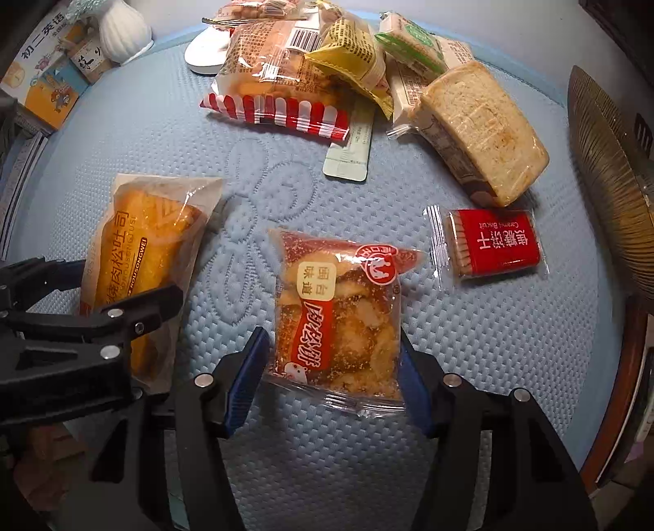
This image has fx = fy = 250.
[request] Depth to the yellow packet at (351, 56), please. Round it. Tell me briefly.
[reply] 0.09 m or so.
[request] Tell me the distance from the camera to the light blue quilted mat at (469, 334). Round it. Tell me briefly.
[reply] Around 0.11 m.
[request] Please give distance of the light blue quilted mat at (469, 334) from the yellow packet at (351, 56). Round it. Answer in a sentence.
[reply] My estimate is 0.15 m.
